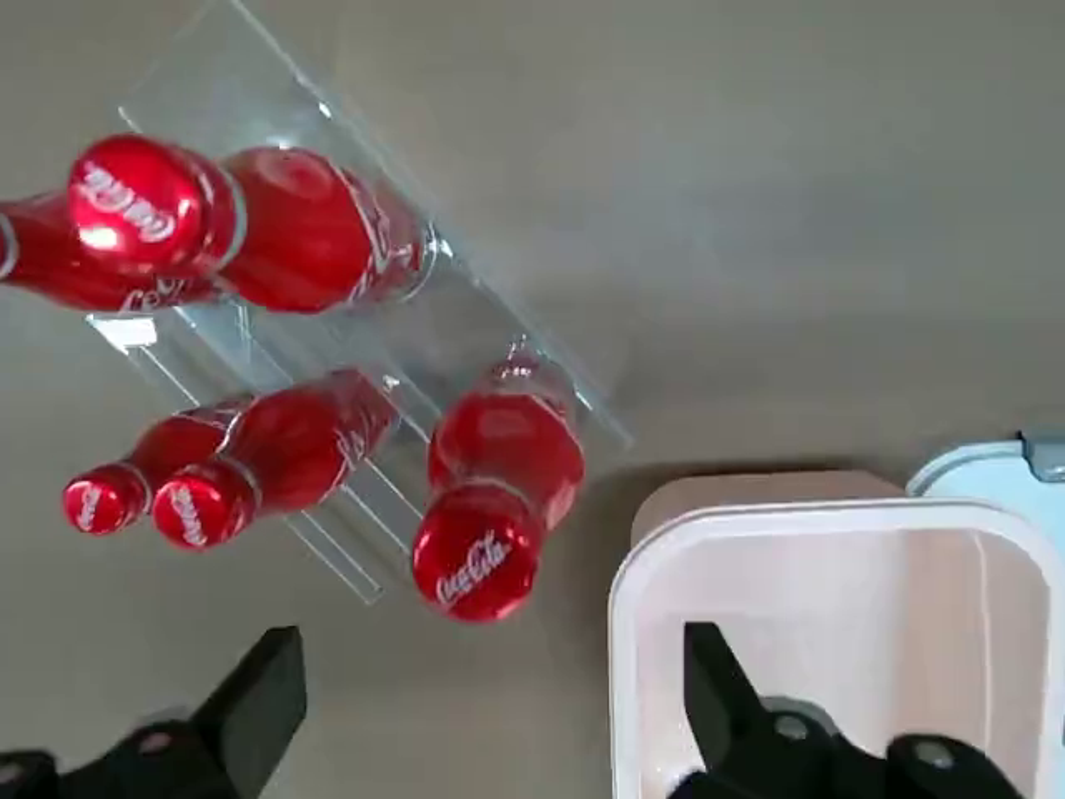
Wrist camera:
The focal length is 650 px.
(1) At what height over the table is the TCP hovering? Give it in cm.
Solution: 31.9
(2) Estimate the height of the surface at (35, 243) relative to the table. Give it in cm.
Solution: 24.2
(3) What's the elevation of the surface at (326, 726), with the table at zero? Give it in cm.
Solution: 0.0
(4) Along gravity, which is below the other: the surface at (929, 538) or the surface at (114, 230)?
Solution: surface at (929, 538)
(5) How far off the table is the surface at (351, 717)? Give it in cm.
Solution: 0.0
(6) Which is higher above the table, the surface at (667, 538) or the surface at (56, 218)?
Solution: surface at (56, 218)
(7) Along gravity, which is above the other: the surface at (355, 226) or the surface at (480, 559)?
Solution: surface at (480, 559)
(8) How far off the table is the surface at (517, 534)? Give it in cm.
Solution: 32.9
